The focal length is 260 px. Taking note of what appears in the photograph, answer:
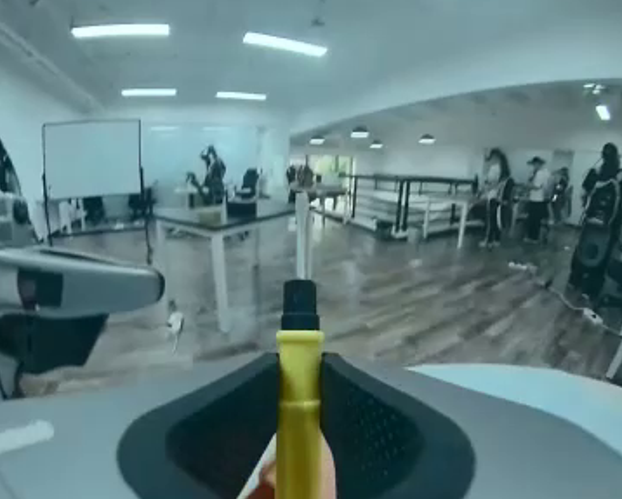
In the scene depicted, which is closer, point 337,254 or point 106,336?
point 106,336

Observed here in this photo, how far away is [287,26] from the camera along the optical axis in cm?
334.8

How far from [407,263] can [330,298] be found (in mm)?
1289

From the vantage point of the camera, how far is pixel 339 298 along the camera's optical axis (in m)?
2.259

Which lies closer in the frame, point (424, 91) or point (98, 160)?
point (98, 160)

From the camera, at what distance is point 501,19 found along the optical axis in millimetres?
1962

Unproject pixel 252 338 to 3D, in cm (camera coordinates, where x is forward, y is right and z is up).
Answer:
(169.2, -38.4, -59.3)

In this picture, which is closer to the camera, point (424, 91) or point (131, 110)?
point (424, 91)

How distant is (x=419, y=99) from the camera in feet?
10.695

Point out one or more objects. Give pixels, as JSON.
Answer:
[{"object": "yellow handle", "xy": [296, 440]}]

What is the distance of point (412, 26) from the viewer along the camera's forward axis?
9.761ft

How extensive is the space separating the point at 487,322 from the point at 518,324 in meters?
0.263

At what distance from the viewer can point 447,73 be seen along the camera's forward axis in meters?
2.798

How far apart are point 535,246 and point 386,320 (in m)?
3.675

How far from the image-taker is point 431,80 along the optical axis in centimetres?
302.4

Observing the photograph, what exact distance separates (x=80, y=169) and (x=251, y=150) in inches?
144.21

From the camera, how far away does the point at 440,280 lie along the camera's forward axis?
257.1 centimetres

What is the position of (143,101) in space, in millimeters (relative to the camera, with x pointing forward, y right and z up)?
(4677, -3719, 3224)
